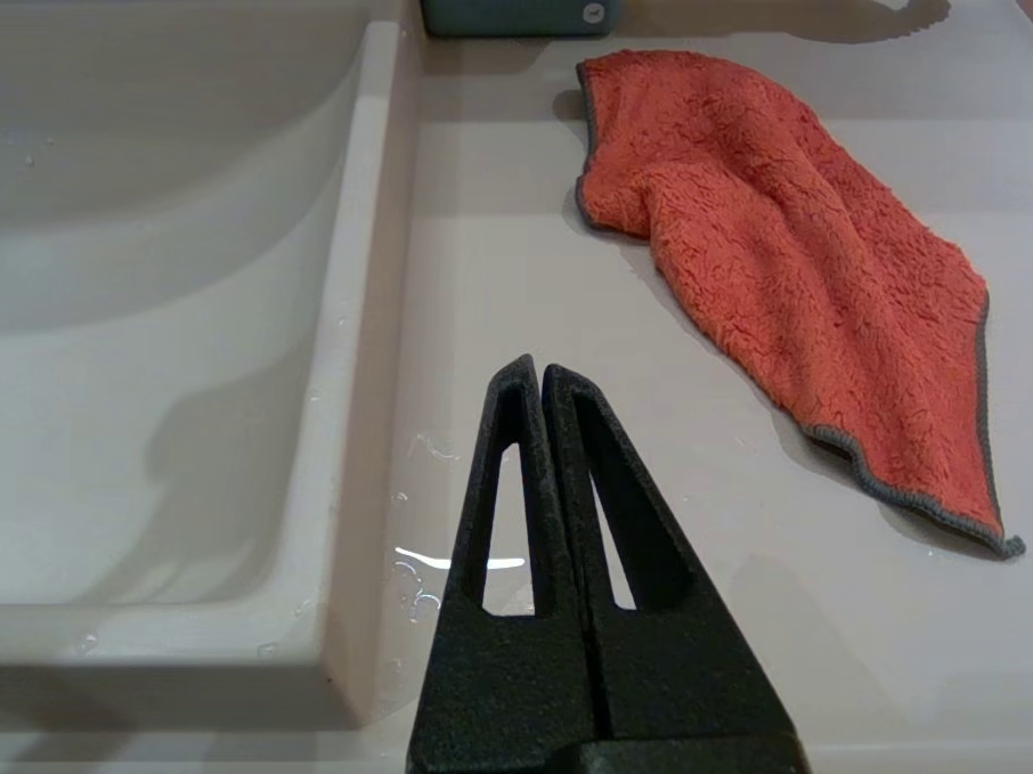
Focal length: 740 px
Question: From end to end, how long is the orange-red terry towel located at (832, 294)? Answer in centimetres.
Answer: approx. 24.7 centimetres

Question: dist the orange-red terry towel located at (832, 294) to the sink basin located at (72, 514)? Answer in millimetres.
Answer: approx. 328 millimetres

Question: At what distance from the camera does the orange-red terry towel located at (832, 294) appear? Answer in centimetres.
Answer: approx. 29.5 centimetres

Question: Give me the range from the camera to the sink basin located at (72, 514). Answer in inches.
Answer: approx. 12.2 inches

